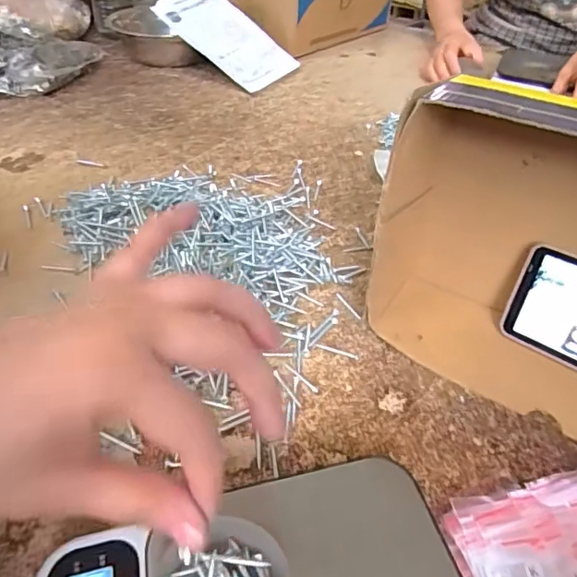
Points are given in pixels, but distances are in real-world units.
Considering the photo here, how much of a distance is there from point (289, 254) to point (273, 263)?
0.81 inches

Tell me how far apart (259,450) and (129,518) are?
154mm

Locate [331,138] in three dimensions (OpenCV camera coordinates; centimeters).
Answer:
(5.7, -20.0, 66.2)

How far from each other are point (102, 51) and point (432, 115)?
0.713 metres

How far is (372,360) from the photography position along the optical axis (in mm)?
392

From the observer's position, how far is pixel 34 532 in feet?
0.978

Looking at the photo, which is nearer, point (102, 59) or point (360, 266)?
point (360, 266)

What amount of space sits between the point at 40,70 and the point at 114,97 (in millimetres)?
114

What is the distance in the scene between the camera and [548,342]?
0.393 meters

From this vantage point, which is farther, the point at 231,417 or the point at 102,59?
the point at 102,59

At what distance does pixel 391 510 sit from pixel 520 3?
3.558ft

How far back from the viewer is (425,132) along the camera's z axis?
37.4 centimetres

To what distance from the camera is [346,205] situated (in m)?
0.550

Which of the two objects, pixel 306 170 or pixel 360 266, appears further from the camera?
pixel 306 170

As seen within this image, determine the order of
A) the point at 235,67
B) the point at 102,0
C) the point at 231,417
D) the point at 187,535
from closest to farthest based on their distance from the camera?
the point at 187,535, the point at 231,417, the point at 235,67, the point at 102,0

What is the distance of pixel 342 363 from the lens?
39.1 centimetres

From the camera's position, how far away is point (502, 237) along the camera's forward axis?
0.402 metres

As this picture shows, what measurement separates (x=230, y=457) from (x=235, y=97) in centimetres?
56.8

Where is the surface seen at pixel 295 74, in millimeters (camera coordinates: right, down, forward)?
(12, -363, 826)

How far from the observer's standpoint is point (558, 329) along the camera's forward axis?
38.8cm

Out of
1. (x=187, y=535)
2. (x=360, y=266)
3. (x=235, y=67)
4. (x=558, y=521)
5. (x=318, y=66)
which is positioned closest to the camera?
(x=187, y=535)

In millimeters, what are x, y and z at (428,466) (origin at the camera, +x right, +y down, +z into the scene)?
(86, 107, 338)

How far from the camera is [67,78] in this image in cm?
75.8
